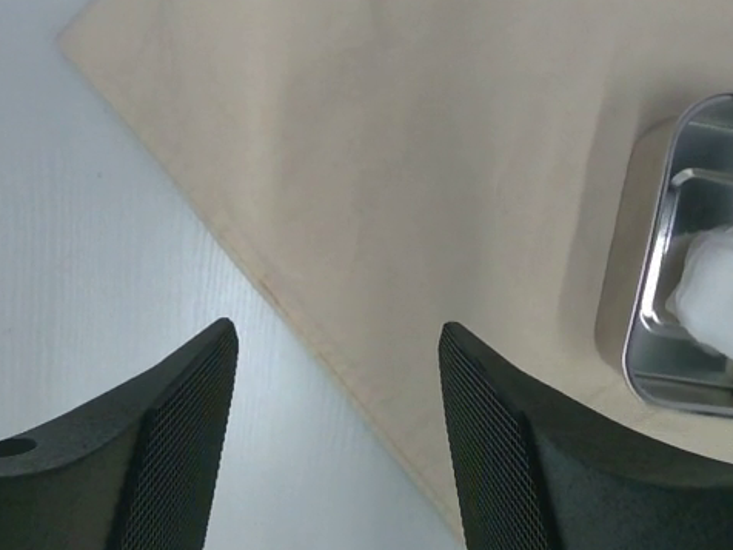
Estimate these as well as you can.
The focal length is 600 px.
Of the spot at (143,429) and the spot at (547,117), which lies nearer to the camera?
Looks like the spot at (143,429).

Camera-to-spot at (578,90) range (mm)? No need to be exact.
325 mm.

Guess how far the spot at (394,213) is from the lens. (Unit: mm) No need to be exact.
324 mm, roughly.

